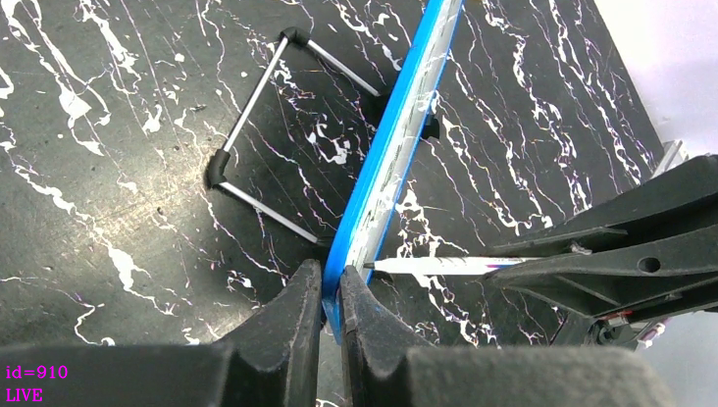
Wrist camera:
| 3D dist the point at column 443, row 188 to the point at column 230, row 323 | 243 millimeters |
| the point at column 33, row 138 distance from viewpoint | 249 millimeters |
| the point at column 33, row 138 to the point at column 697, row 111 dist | 846 millimeters |
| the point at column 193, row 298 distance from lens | 286 millimeters |
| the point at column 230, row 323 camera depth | 297 millimeters |
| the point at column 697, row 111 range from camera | 680 millimeters |
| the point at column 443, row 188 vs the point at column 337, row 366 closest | the point at column 337, row 366 |
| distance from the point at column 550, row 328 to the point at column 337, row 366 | 282 millimeters |
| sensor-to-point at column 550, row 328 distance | 491 millimeters |
